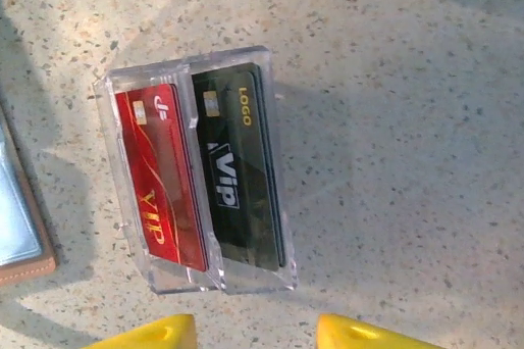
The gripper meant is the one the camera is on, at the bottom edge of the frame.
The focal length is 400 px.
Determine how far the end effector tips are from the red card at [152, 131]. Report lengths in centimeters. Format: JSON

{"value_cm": 11.6}

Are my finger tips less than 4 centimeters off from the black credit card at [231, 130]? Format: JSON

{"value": false}

